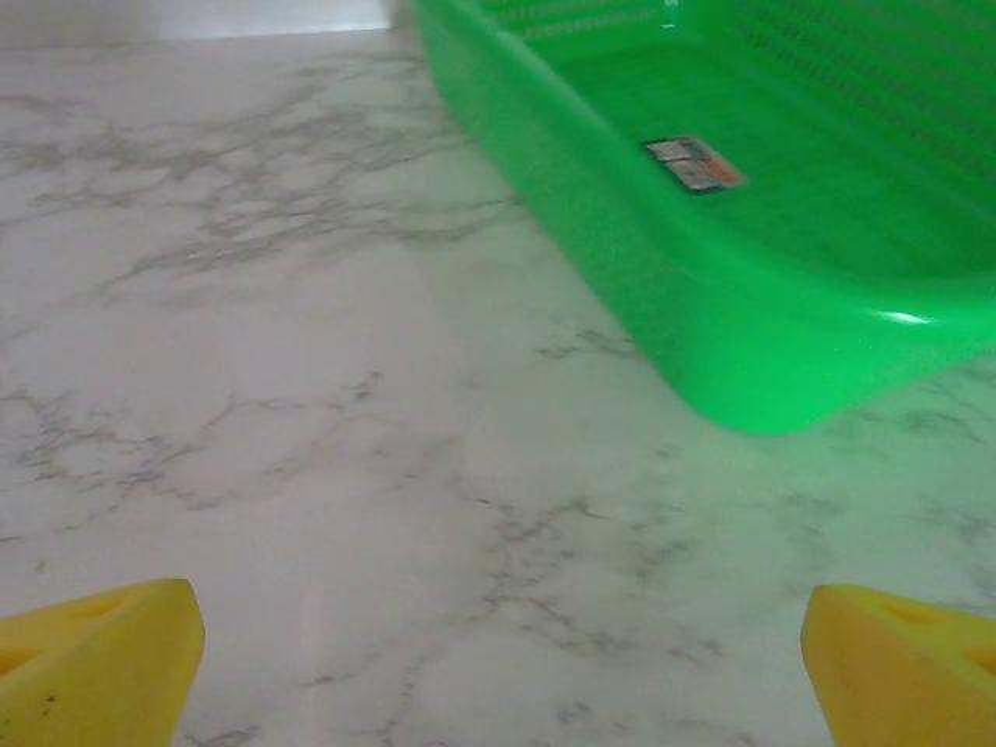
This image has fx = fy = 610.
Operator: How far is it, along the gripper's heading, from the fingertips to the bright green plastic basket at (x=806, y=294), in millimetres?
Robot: 52
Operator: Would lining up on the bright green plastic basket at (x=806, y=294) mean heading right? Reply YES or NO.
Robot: YES
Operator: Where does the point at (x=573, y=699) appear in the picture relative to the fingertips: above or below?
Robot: below
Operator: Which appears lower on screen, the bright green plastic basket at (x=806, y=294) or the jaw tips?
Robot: the jaw tips
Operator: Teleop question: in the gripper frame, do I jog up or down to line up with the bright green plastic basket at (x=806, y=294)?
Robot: up
